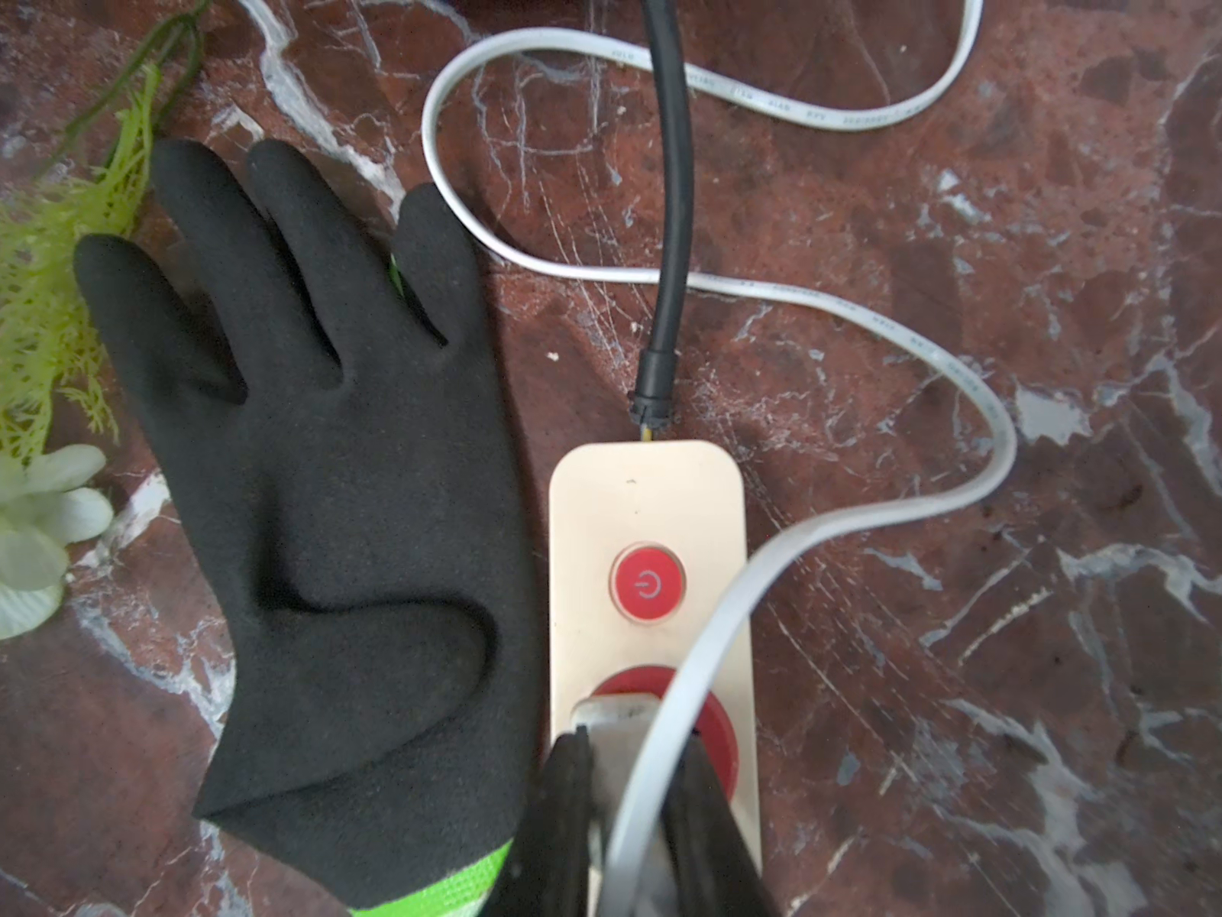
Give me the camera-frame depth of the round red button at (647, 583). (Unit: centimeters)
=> 11.7
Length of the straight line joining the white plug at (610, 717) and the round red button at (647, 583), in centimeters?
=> 3.1
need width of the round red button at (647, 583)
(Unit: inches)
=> 0.6
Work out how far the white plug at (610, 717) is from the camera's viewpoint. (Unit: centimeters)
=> 9.3
